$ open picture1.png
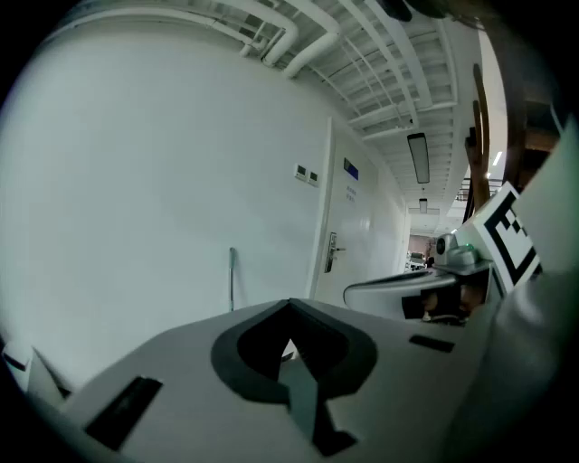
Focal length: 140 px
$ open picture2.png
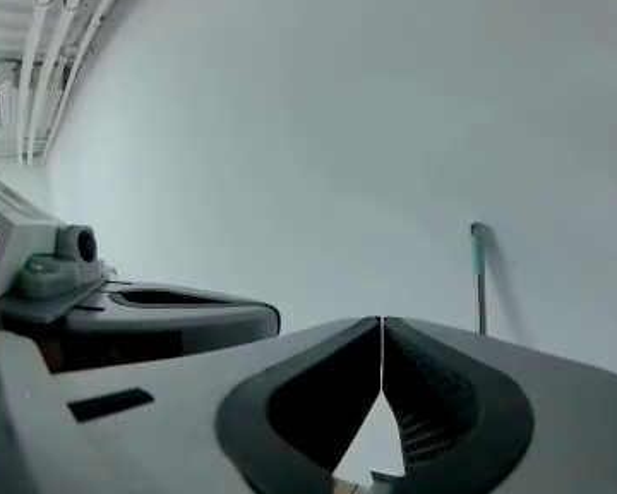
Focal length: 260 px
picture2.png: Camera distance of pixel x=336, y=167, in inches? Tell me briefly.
Depth: 21.2 inches.
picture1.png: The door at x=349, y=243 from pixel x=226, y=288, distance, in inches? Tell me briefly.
Estimated: 42.9 inches.
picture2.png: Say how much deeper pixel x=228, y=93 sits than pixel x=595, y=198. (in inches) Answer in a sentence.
It's 15.5 inches farther away.
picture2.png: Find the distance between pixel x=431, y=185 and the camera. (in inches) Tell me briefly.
Approximately 17.3 inches.
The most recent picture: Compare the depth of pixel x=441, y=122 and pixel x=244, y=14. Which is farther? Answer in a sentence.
Pixel x=244, y=14 is the farther one.
